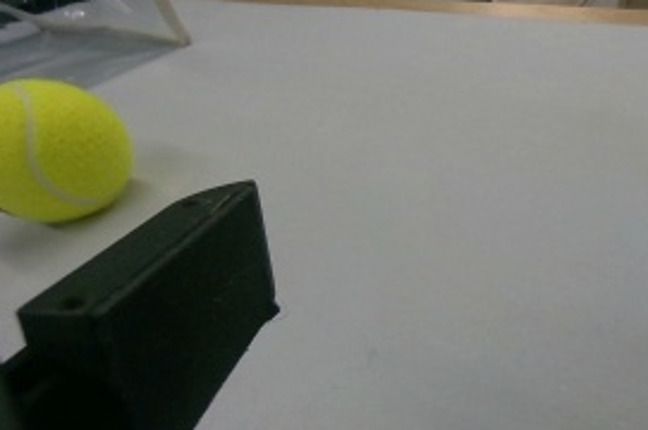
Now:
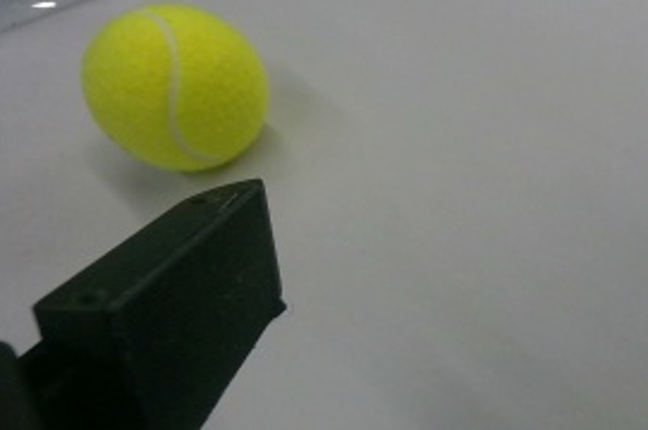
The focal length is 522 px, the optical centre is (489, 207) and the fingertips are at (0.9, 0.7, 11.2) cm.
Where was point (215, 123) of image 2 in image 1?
[75, 160]
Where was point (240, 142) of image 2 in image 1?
[105, 180]
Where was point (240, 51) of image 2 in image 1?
[94, 103]
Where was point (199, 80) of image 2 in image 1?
[54, 123]
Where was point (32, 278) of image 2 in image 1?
out of view
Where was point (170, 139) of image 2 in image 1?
[33, 180]
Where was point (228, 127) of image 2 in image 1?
[89, 164]
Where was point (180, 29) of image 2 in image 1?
[34, 89]
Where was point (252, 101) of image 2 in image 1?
[111, 141]
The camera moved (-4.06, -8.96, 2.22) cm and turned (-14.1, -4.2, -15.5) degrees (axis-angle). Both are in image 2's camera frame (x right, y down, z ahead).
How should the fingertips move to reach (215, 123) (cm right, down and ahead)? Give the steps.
Match in image 1: (75, 160)
Lens distortion: small
With the camera's turn undone = (75, 160) rotated by (14.1, 4.2, 15.5) degrees = (149, -77)
Parallax in y = -77 - 123 = -200 px
Pixels from centre = -77 - 207 = -284 px
Depth = (focal length * move down - pixels from centre * move ahead) / parallax = (522 * (-8.96) - (-284) * 2.22) / (-200) = (-4677.12 - (-630.48)) / (-200) = -4046.64 / (-200) = 20.2 cm
Right of the camera = (x - centre x) * depth / focal length = (215 - 489) * 20.2 / 522 = -10.6 cm
Down from the camera = (y - centre y) * depth / focal length = (123 - 207) * 20.2 / 522 = -3.3 cm
From the fingertips = (right, down, depth) - fingertips = (-10.6, -3.3, 20.2) - (0.9, 0.7, 11.2) = (-11.5, -4.0, 9.0) cm
Is that point where the fingertips would close? no
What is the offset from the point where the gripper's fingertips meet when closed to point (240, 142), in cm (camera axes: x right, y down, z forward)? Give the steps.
Match in image 1: (105, 180)
Lens distortion: small
With the camera's turn undone = (105, 180) rotated by (14.1, 4.2, 15.5) degrees = (176, -48)
Parallax in y = -48 - 142 = -190 px
Pixels from centre = -48 - 207 = -255 px
Depth = (focal length * move down - pixels from centre * move ahead) / parallax = (522 * (-8.96) - (-255) * 2.22) / (-190) = (-4677.12 - (-566.1)) / (-190) = -4111.02 / (-190) = 21.6 cm
Right of the camera = (x - centre x) * depth / focal length = (240 - 489) * 21.6 / 522 = -10.3 cm
Down from the camera = (y - centre y) * depth / focal length = (142 - 207) * 21.6 / 522 = -2.7 cm
From the fingertips = (right, down, depth) - fingertips = (-10.3, -2.7, 21.6) - (0.9, 0.7, 11.2) = (-11.2, -3.4, 10.4) cm
Is that point where the fingertips would close? no
